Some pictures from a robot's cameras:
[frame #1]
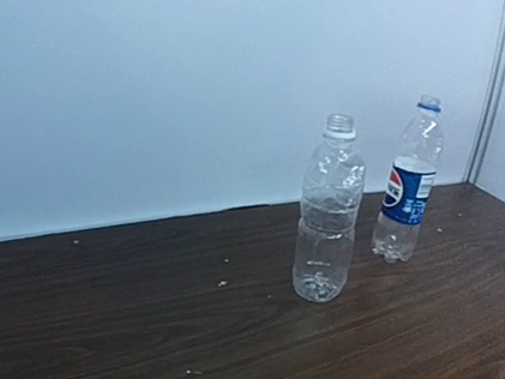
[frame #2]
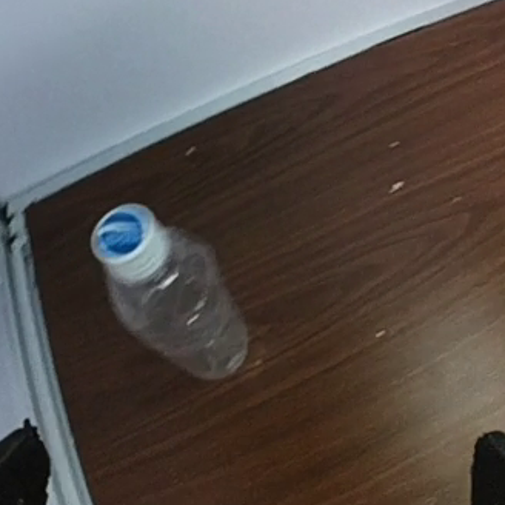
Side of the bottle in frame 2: left.
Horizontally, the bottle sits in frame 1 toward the right.
